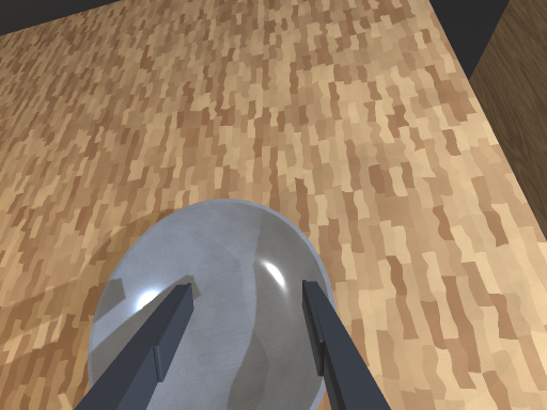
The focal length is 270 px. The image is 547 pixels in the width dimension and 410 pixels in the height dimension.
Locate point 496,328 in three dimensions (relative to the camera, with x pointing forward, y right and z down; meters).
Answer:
(0.179, 0.150, 0.083)

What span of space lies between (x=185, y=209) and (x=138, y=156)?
0.535 feet

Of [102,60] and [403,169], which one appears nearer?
[403,169]

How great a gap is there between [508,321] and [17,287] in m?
0.443

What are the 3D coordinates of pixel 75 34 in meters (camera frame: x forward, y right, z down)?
(0.519, -0.387, -0.333)

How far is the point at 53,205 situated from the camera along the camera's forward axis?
32.4 cm

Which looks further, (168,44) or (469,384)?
(168,44)

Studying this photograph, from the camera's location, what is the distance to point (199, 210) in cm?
21.7

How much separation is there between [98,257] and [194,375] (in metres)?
0.161

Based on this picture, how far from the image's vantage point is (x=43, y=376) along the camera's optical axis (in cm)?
23.4

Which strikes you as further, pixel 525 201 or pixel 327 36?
pixel 327 36

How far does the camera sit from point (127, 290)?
210mm

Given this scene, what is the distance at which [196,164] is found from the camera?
11.89 inches

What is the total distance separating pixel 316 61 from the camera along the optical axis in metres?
0.333

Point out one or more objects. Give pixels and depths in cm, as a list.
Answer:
- bowl (233, 305): 22.0 cm

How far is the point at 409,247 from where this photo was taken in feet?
0.700

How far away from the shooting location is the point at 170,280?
0.229 m

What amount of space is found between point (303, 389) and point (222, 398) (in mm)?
67
